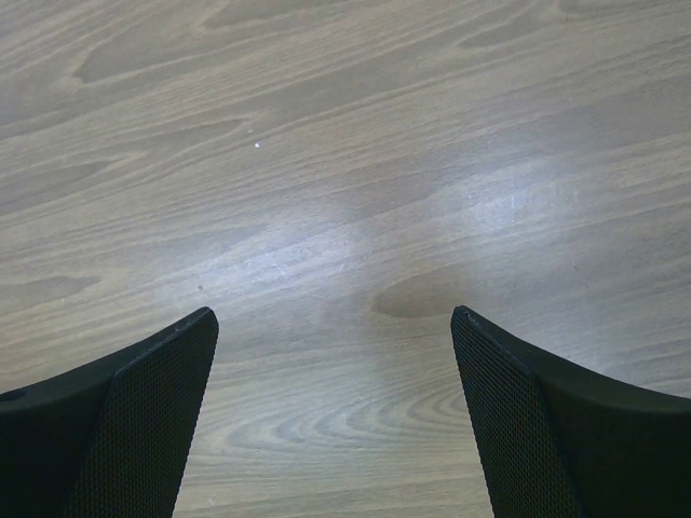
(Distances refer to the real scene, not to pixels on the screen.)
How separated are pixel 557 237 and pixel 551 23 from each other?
124mm

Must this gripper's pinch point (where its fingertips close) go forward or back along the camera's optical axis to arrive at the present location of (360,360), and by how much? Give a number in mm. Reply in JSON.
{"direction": "forward", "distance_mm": 118}

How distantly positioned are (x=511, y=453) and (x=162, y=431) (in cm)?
8.5

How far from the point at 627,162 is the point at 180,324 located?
245mm

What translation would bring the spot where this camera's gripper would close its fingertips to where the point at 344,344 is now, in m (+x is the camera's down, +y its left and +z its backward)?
(0.033, -0.004, -0.120)

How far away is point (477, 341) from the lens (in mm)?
121

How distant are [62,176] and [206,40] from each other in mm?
148

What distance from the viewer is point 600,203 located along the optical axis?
9.35 inches

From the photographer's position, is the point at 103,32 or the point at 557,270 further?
the point at 103,32

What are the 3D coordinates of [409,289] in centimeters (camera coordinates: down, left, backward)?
(1.7, -3.7, -26.0)

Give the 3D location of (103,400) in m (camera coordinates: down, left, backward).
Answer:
(0.027, 0.048, -0.082)

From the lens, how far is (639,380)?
23.4 centimetres

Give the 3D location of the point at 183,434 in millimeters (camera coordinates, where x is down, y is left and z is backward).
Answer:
(49, 47, -120)

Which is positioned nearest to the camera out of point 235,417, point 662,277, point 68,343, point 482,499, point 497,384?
point 497,384

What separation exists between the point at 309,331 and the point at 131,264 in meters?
0.139

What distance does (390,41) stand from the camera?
26.1 cm

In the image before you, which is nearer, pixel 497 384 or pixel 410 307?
pixel 497 384

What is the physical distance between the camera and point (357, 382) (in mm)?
267

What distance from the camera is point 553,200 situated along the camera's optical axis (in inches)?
9.55

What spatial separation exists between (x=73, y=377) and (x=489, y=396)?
9.8cm

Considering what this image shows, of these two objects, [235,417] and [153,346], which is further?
[235,417]

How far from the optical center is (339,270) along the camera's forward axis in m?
0.269

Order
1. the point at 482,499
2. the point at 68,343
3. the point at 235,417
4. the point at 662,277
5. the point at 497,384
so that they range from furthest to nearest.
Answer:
the point at 68,343
the point at 235,417
the point at 482,499
the point at 662,277
the point at 497,384

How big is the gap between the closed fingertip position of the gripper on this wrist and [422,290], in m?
0.121

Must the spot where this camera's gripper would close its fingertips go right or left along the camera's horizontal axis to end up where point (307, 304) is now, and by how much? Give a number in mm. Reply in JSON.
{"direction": "left", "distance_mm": 21}

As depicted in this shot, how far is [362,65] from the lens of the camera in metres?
0.265

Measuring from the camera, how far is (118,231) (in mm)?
302
